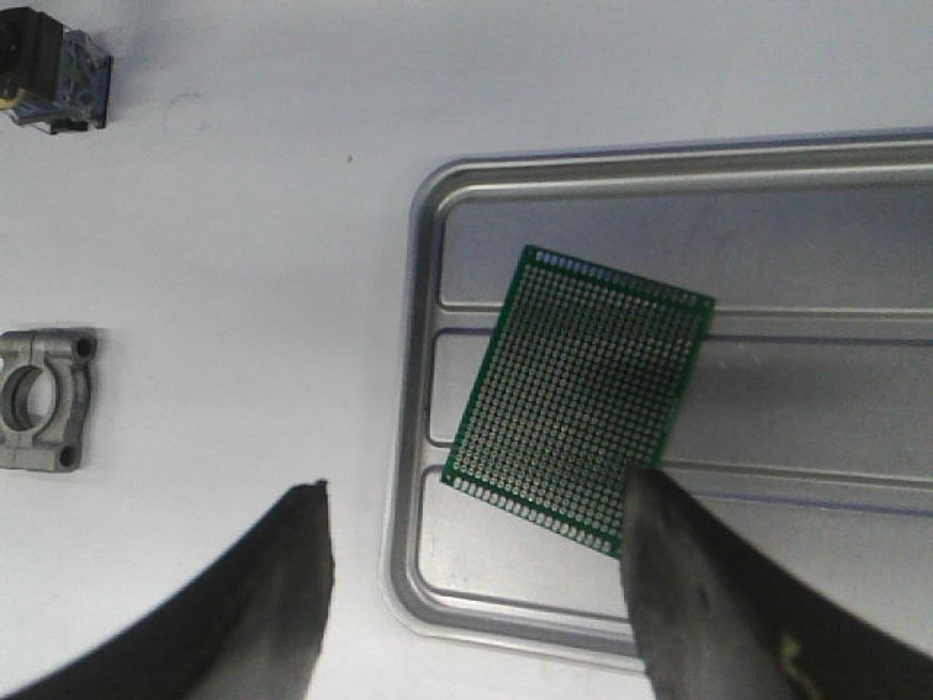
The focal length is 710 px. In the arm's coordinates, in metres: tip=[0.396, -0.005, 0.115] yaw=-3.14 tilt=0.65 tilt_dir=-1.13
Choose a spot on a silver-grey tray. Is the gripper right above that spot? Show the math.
Silver-grey tray: pixel (802, 438)
Spot straight below the gripper: (581, 510)
Offset right in the picture ≈ 0.062 m
Offset up in the picture ≈ 0.018 m
Picture right, in the arm's axes = (cos(yaw), sin(yaw)) = (cos(-3.14), sin(-3.14)) = (-1.000, -0.002)
Picture up, in the arm's axes = (-sin(yaw), cos(yaw)) = (0.002, -1.000)
Move = offset right · picture right + offset up · picture up = 0.062 · (-1.000, -0.002) + 0.018 · (0.002, -1.000) = (-0.062, -0.018) m
Goal = tip + move = (0.396, -0.005) + (-0.062, -0.018) = (0.334, -0.023) m
Distance to move = √((-0.062)² + (-0.018)²) = 0.065 m
Lined up (within 0.02 m)? 0.065 ≥ 0.02, so no
